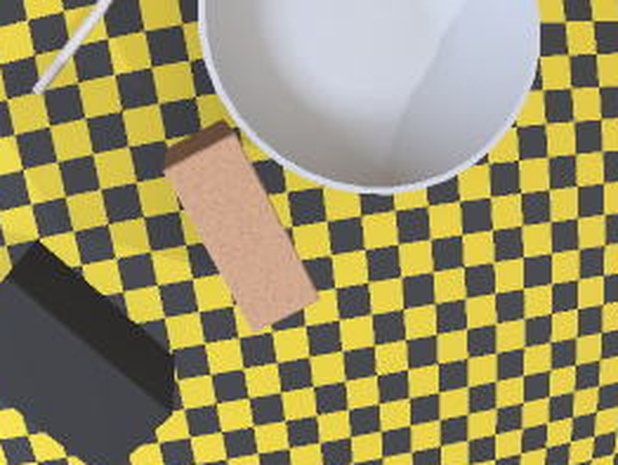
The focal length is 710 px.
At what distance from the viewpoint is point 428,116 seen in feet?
1.07

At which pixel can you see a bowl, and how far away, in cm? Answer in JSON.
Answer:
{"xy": [369, 22], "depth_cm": 32.1}

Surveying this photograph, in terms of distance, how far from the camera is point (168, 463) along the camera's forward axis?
0.36 metres

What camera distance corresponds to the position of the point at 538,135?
13.85 inches

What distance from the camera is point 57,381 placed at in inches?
10.74

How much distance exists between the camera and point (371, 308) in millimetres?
358

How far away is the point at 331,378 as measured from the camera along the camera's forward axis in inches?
14.29

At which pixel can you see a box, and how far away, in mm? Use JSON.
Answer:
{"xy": [239, 225], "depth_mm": 257}

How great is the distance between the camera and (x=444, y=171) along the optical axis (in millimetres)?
308

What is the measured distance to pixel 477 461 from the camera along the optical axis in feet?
1.28
